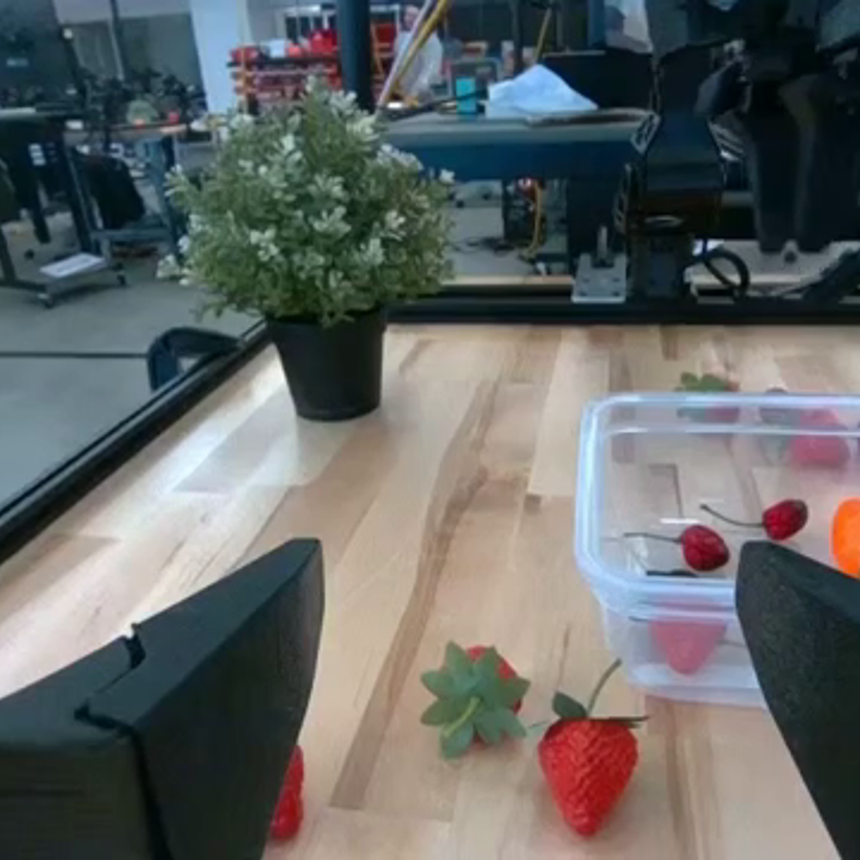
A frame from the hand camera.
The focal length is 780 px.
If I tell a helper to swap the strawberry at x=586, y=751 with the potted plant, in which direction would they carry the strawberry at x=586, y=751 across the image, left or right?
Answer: left
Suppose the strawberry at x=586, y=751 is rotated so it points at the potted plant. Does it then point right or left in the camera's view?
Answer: left
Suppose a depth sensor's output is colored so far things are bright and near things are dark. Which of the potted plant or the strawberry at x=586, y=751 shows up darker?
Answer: the strawberry
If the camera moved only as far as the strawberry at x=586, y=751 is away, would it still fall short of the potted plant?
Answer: yes
